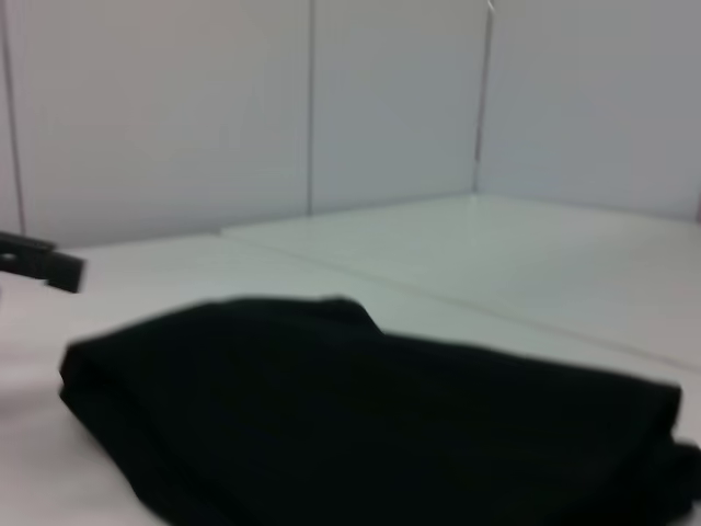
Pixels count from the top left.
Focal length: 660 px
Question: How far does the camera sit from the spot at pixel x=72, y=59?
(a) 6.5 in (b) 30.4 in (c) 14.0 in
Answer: b

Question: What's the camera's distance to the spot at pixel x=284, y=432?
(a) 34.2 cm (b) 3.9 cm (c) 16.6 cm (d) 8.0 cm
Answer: a

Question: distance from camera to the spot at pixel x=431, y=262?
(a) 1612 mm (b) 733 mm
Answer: b

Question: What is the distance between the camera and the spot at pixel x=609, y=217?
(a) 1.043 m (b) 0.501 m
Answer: a

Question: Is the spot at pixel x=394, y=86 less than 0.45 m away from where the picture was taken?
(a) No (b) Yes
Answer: a

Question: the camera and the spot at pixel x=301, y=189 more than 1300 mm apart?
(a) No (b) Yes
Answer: a

